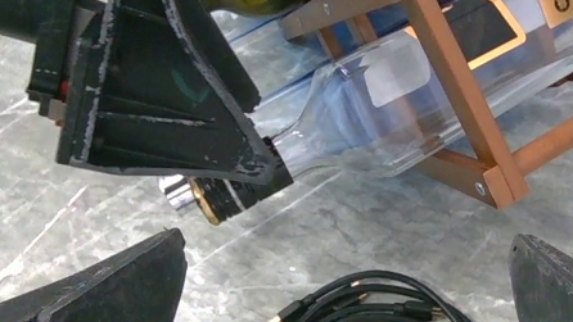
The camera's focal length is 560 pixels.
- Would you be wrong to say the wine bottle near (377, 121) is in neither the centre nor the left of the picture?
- No
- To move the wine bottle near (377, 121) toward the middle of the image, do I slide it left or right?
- Left
